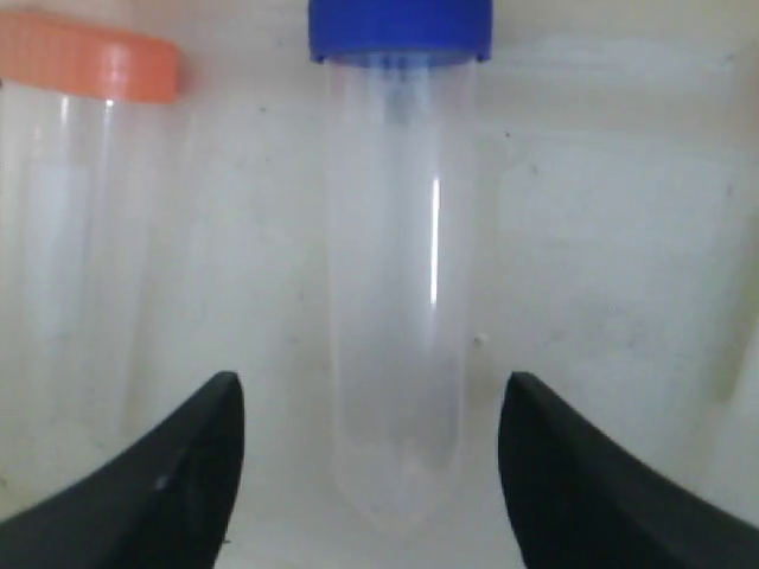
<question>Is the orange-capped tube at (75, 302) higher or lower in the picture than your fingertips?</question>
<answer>Higher.</answer>
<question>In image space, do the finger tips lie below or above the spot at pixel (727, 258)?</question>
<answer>Below.</answer>
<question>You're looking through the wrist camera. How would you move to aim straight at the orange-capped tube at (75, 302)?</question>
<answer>Left 7.4cm and up 1.1cm.</answer>
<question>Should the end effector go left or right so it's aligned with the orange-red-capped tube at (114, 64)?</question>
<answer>Left.</answer>
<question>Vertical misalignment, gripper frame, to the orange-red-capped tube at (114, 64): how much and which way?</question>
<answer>Up 6.7cm.</answer>
